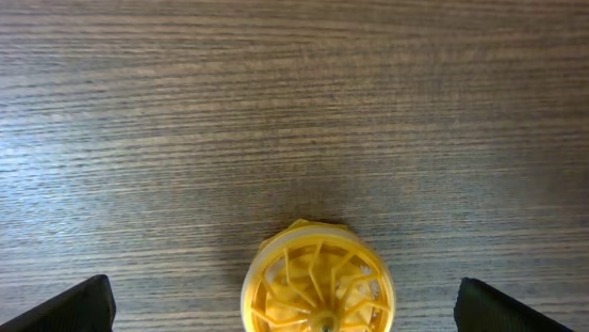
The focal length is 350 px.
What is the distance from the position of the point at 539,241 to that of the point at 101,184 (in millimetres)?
179

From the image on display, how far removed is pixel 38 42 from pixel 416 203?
0.16m

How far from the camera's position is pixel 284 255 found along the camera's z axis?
0.372 ft

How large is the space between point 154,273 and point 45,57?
0.10 meters

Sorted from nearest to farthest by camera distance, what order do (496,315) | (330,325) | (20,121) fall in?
(496,315), (330,325), (20,121)

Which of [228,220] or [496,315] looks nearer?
[496,315]

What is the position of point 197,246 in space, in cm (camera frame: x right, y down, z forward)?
(-3.9, 3.2, 13.7)

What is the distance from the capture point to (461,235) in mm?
141

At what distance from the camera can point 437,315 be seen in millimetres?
142

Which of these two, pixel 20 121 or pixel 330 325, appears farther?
pixel 20 121

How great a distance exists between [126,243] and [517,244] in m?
0.16

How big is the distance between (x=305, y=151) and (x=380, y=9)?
0.210ft

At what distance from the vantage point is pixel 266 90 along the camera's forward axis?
136 mm

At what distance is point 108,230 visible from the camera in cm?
13.5

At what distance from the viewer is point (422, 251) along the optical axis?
141 mm

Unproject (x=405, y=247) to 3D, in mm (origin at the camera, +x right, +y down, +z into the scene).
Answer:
(45, 33, 140)

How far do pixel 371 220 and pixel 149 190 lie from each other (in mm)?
89

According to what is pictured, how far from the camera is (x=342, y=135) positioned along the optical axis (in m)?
0.14

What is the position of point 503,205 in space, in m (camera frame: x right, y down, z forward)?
(0.085, 0.016, 0.142)

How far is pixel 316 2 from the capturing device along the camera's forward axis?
0.14 metres

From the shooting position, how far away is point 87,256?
0.442ft

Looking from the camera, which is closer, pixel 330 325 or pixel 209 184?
pixel 330 325

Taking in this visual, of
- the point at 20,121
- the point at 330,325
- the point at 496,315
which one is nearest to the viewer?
the point at 496,315
